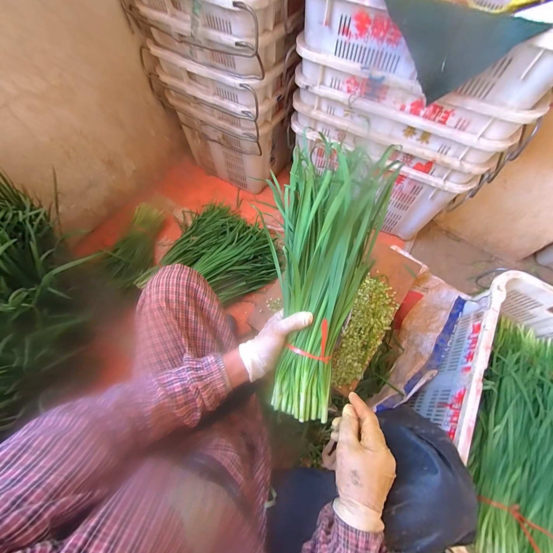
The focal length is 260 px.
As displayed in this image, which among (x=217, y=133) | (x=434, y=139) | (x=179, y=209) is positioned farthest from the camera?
(x=179, y=209)

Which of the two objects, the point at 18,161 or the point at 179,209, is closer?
the point at 18,161

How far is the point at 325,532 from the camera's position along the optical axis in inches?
12.75

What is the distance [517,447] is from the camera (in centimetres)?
58.5

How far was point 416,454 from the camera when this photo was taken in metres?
0.40

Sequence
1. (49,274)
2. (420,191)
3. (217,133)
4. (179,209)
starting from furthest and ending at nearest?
(179,209) → (217,133) → (420,191) → (49,274)

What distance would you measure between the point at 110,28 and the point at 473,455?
1531 mm

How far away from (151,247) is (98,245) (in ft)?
0.81

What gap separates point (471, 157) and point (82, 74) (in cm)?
119.3

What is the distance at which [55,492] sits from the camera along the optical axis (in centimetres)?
22.9

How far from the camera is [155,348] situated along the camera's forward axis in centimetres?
47.2

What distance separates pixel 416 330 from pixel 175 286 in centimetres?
78.8

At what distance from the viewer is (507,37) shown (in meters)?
0.51

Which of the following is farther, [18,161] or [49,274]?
[18,161]

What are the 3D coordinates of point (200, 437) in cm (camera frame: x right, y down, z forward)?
(-12.1, 25.6, 40.5)

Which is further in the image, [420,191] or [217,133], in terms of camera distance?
[217,133]

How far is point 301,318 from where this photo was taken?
0.40m

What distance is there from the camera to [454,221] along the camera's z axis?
1175mm

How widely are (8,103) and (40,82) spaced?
0.10 m

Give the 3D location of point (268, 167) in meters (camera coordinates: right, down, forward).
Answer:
(-0.035, -0.480, 1.121)

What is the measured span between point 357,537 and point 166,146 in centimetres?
137.9

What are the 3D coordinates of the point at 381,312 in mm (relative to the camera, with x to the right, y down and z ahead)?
(286, 96, 693)

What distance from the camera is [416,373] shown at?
2.497ft
